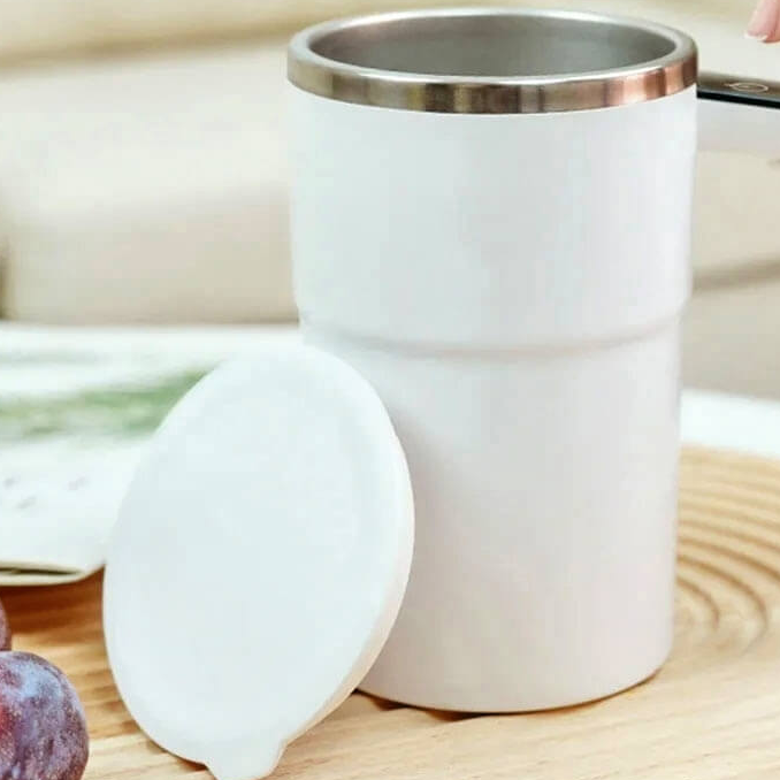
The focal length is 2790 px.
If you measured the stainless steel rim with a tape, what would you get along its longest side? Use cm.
8.1 centimeters
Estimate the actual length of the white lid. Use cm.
8.4 centimeters
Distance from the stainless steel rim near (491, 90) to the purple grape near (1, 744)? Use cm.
15.1 centimeters
